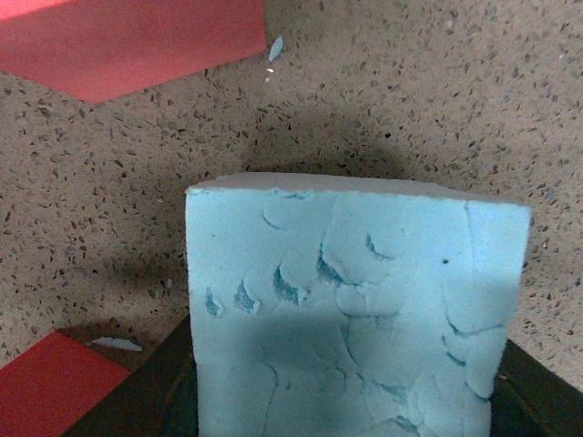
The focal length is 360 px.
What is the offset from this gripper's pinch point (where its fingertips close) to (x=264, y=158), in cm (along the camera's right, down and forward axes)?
(-1.9, -4.0, 1.9)

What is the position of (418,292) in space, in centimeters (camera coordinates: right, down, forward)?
(2.3, 1.2, 6.4)

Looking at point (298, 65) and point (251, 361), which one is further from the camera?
point (298, 65)

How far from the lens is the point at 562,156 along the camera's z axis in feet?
0.414

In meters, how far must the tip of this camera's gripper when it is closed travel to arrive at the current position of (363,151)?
0.049

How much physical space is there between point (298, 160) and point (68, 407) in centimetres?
9.9

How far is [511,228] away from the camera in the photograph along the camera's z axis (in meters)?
0.063

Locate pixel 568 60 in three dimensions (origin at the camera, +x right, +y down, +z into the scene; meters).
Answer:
(0.094, -0.055, 0.122)

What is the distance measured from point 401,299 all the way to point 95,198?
104 mm

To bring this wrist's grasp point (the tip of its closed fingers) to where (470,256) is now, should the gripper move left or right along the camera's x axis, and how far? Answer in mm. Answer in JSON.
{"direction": "right", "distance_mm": 21}

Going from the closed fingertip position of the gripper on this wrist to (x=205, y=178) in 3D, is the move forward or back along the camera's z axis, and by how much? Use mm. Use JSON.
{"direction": "forward", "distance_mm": 19}

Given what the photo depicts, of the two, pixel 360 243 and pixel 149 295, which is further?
pixel 149 295

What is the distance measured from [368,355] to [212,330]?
0.029 meters

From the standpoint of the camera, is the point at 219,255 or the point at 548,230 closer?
the point at 219,255

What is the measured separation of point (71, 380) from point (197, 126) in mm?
88

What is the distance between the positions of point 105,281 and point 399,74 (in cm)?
12.1

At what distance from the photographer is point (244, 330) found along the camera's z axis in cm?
6.6

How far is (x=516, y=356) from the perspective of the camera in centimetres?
7.1

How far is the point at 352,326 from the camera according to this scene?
2.56 inches

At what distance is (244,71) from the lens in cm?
11.7

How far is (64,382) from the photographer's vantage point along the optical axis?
108mm

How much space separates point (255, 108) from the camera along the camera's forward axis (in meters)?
0.119

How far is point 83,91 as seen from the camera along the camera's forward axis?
10.1cm

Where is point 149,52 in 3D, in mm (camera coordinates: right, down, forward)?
(-35, -42, 89)
